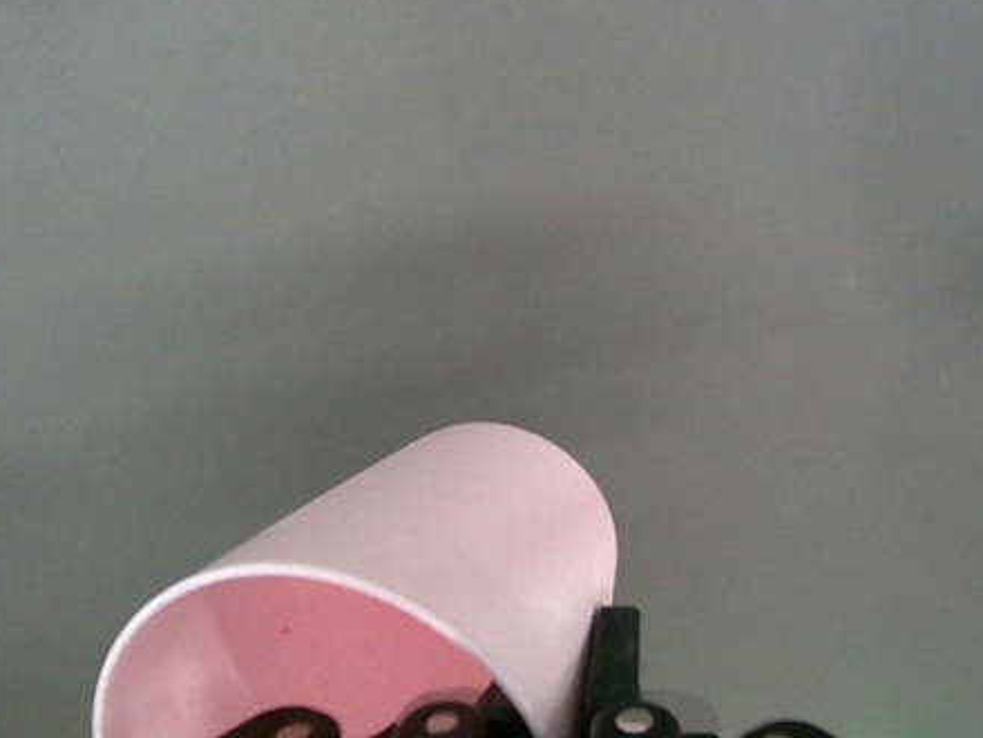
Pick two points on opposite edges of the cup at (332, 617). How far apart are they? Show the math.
Real size ~ 6.3 cm
Edges: (184, 579), (578, 681)
Apparent size = sqrt((578 - 184)**2 + (681 - 579)**2) = 407 px
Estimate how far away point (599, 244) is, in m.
0.477
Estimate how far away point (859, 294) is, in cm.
49.0
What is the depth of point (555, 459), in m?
0.182
